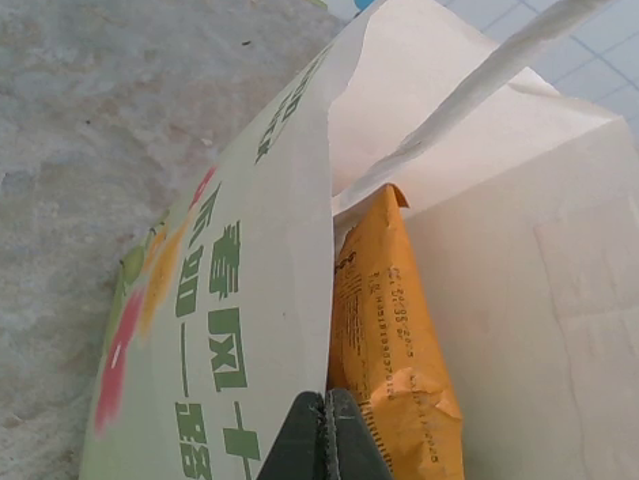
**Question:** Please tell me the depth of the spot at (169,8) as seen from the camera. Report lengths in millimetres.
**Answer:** Looks like 437 millimetres.

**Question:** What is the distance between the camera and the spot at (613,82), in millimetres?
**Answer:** The camera is 670 millimetres from the spot at (613,82).

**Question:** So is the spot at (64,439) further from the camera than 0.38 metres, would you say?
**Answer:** No.

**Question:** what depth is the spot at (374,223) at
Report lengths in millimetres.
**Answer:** Depth: 242 millimetres.

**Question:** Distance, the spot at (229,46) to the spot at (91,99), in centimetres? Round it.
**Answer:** Around 14 centimetres, point to point.

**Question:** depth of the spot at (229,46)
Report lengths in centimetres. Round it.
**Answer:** Depth: 46 centimetres.

